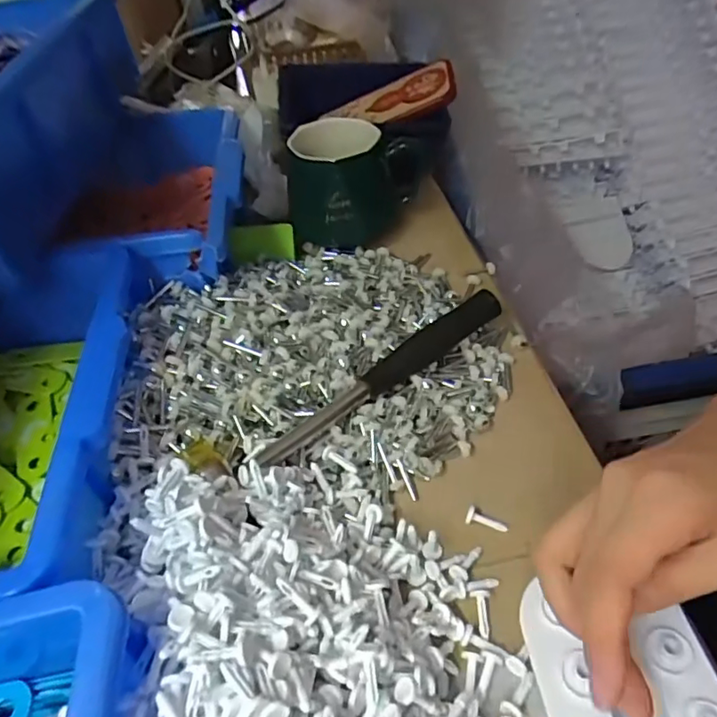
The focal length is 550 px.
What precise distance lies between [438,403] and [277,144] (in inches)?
13.46

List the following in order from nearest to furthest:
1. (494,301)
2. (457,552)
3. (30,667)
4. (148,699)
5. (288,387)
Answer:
(148,699) < (30,667) < (457,552) < (288,387) < (494,301)

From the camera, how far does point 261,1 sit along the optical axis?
2.315 ft

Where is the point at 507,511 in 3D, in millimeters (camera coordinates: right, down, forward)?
(87, 89, 325)

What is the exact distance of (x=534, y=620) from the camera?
25.4 centimetres

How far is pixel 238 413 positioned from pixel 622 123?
82.7 cm

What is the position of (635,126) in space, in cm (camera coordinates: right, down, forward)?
(44.3, -37.1, 88.3)

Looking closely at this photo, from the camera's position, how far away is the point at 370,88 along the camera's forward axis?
603 millimetres

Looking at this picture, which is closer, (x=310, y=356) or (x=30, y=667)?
(x=30, y=667)

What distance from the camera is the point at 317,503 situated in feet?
1.039

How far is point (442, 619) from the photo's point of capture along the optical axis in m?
0.276

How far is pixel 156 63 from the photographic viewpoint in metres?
0.703

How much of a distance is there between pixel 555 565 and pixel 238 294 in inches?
10.63

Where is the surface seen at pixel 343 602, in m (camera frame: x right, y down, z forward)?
(-0.007, 0.112, 0.253)

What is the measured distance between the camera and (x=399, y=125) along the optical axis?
20.66 inches

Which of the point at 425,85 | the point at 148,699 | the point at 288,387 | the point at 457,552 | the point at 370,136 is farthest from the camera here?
the point at 425,85

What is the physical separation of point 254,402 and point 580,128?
0.764 meters

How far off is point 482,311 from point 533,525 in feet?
0.515

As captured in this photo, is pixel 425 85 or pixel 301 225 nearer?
pixel 301 225

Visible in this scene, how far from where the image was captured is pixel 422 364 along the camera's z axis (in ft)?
1.234

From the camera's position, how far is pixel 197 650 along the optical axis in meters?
0.220

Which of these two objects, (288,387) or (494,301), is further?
(494,301)

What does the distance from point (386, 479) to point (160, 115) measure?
42.0 centimetres
